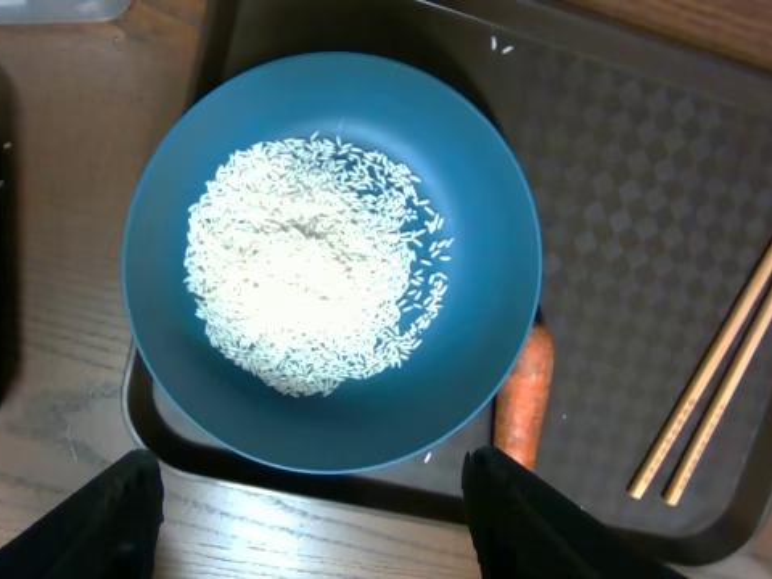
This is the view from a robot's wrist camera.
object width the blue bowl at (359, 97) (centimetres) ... 21
